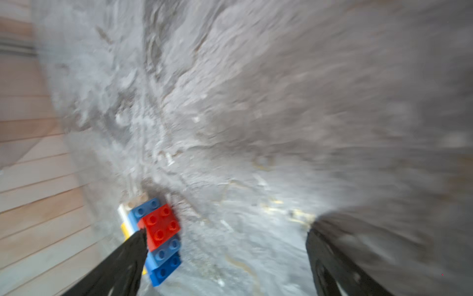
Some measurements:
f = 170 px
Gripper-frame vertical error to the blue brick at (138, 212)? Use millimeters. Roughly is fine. 56 down
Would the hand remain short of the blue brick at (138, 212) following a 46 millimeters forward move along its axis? yes
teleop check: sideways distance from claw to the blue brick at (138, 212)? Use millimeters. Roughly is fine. 100 left
